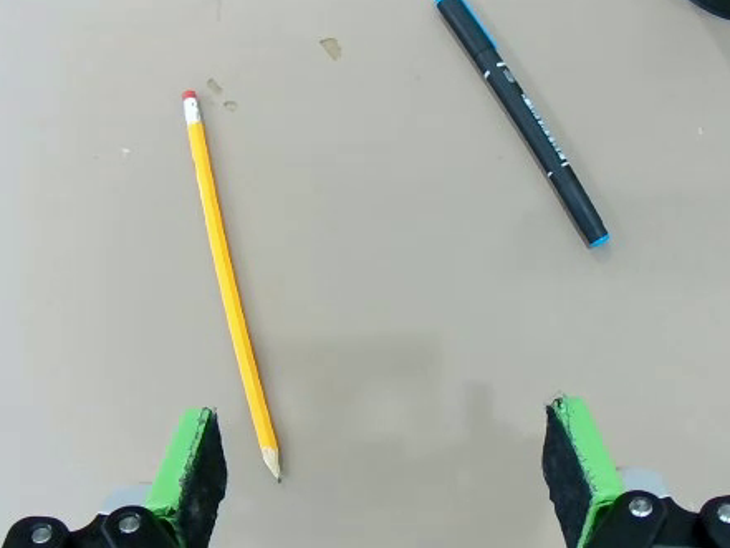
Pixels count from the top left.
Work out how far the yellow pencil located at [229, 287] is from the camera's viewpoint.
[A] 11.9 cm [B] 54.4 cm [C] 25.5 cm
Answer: [C] 25.5 cm
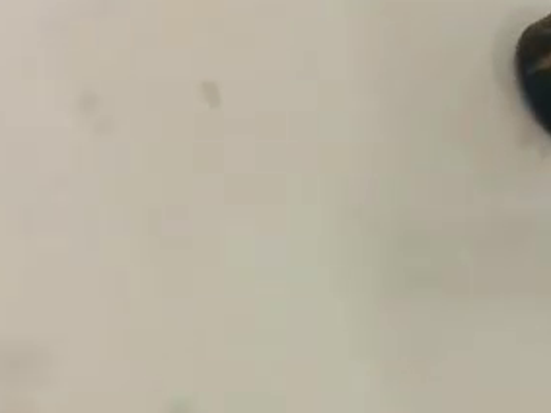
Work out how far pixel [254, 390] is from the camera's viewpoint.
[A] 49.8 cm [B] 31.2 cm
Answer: [B] 31.2 cm
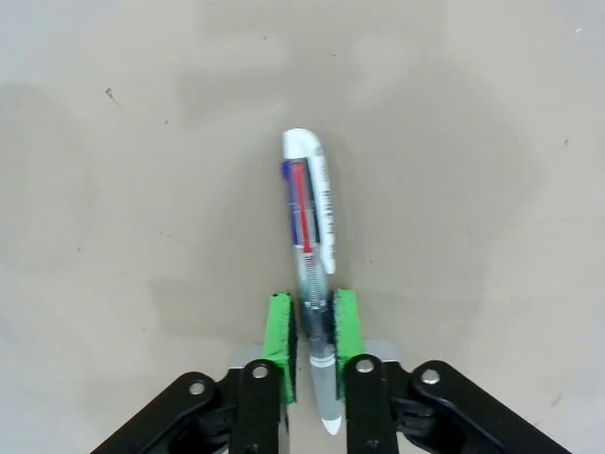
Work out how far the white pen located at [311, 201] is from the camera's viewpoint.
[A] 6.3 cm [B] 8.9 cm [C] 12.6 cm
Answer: [C] 12.6 cm
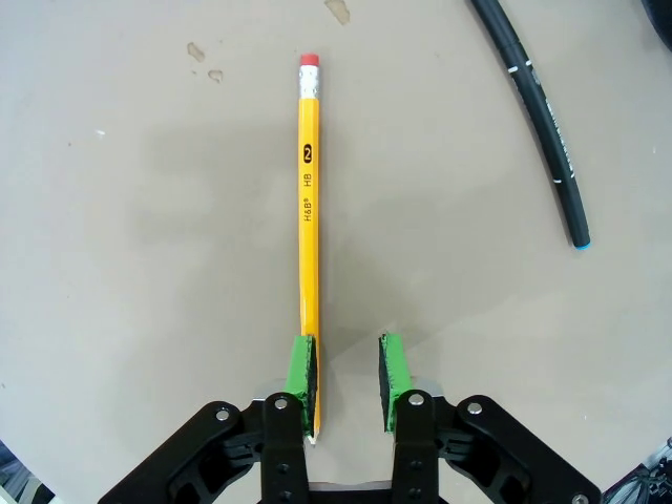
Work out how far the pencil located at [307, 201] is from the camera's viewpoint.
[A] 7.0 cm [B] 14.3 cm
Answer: [B] 14.3 cm
